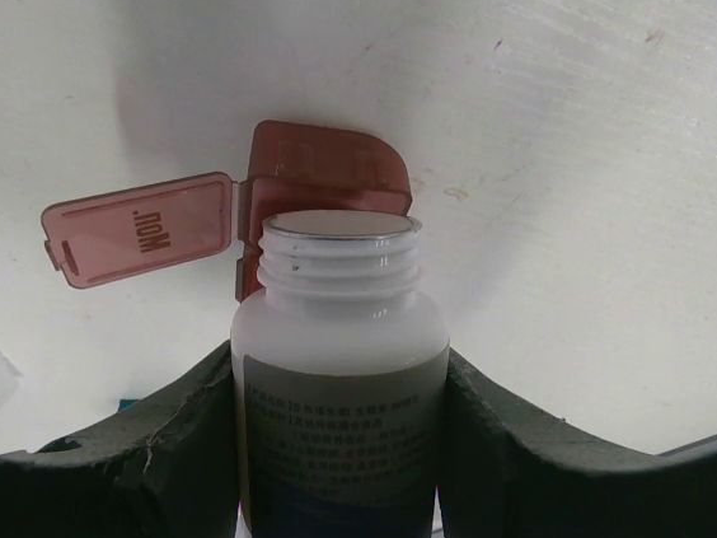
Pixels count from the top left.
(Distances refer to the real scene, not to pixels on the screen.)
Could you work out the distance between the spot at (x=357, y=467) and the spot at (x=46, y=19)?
11.9 cm

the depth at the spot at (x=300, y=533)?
10.4 cm

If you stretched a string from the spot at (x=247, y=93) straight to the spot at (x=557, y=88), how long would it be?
7.1 cm

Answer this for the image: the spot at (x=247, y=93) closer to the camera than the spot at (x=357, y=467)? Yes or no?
no

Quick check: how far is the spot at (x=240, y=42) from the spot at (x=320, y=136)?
2.7 cm

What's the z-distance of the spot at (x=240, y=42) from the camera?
11.0 cm

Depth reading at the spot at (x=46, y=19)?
10.9 cm

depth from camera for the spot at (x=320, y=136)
12.3 cm

